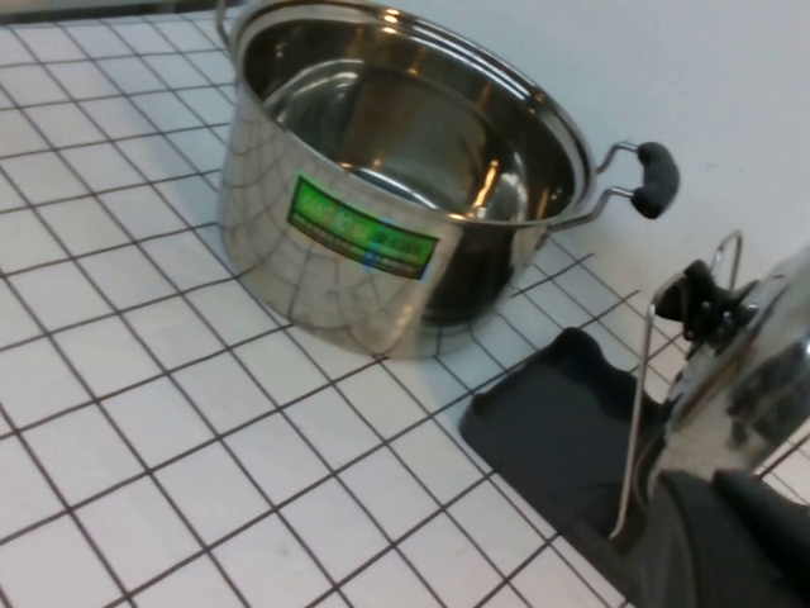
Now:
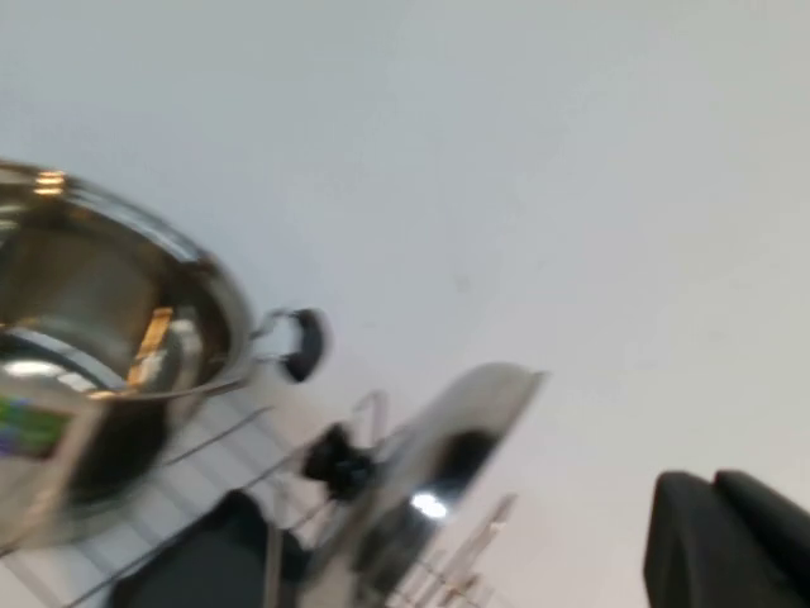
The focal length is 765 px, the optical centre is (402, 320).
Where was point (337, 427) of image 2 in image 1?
[699, 266]
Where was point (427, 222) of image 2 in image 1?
[799, 48]
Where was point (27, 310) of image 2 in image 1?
[371, 152]
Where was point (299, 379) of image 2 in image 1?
[650, 215]
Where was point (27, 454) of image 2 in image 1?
[396, 273]
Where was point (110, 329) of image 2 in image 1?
[449, 170]
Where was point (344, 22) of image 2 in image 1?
out of view
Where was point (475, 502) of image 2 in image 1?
out of view
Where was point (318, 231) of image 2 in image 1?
[663, 64]
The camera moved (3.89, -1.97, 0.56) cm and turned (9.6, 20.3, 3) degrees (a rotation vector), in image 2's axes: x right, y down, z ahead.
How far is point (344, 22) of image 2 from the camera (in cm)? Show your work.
Same point in image 1: out of view, so can't triangulate
Depth by eye ≈ 58.1 cm
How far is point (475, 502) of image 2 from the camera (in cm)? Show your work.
Same point in image 1: out of view, so can't triangulate
Depth by eye ≈ 61.6 cm
